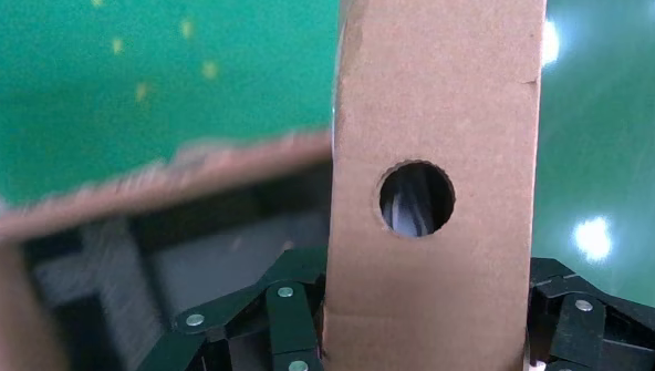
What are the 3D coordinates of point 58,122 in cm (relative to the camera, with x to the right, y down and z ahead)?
(-28.1, -6.5, 54.3)

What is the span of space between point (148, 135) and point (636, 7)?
0.657 m

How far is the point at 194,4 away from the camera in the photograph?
0.572m

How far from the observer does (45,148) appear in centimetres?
54.0

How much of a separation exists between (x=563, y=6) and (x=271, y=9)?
0.382 meters

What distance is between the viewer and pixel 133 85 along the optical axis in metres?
0.558

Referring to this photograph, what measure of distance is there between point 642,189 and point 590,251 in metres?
0.119

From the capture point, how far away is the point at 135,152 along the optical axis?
0.554 meters

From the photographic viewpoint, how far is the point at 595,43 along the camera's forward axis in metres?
0.633

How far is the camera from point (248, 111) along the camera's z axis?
1.887ft

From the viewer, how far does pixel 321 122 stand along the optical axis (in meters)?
0.584

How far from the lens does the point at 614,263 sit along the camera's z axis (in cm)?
62.4

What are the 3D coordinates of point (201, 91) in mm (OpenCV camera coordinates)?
(-139, -105, 569)

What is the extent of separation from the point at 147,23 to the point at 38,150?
177mm
